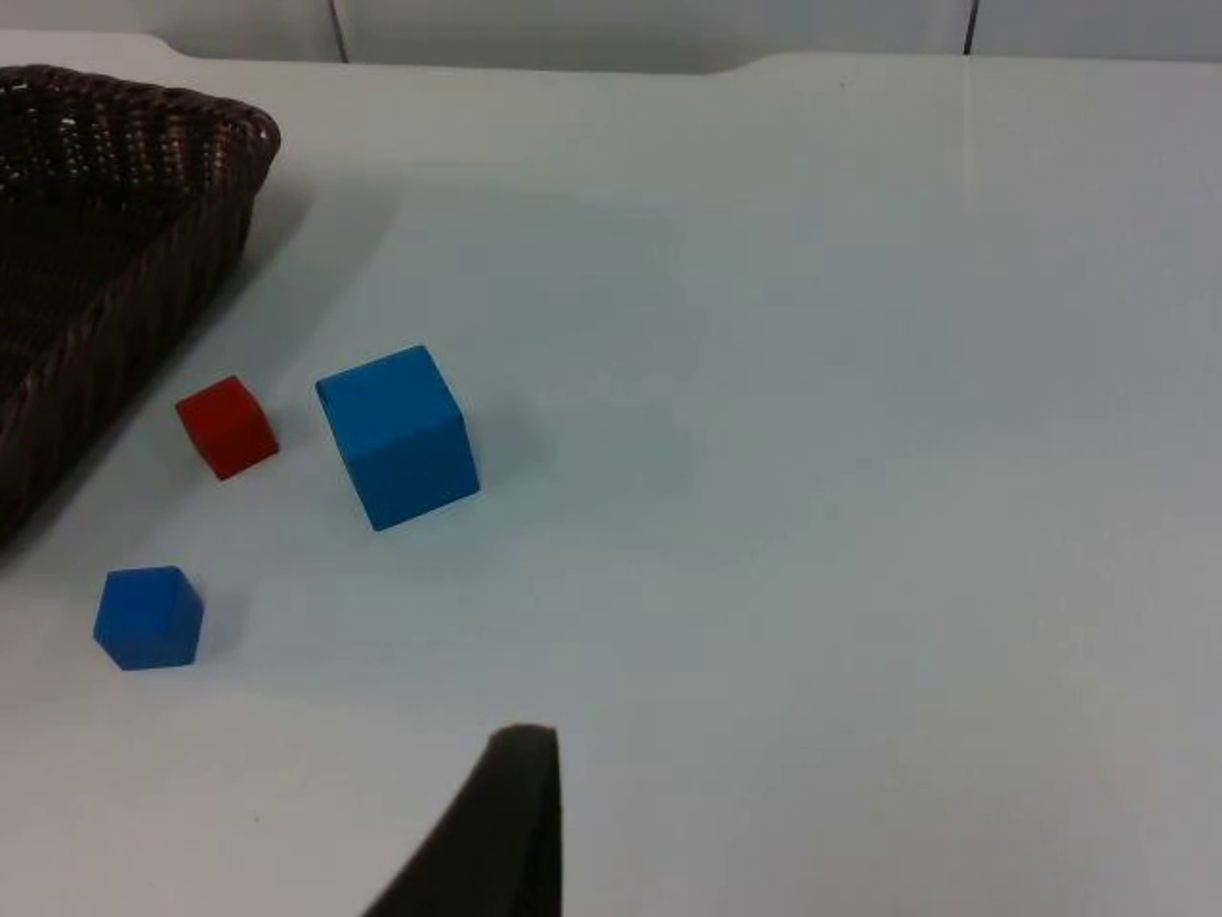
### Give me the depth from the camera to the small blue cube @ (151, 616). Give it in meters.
approximately 0.441 m

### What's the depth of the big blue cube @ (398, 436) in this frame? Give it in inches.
approximately 18.3 in

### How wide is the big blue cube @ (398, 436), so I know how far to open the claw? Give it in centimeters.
approximately 5.0 cm

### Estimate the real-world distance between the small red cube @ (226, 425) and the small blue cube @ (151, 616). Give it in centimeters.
approximately 9.9 cm

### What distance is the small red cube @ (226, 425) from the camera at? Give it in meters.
approximately 0.505 m

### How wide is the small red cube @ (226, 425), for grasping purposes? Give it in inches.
approximately 1.2 in

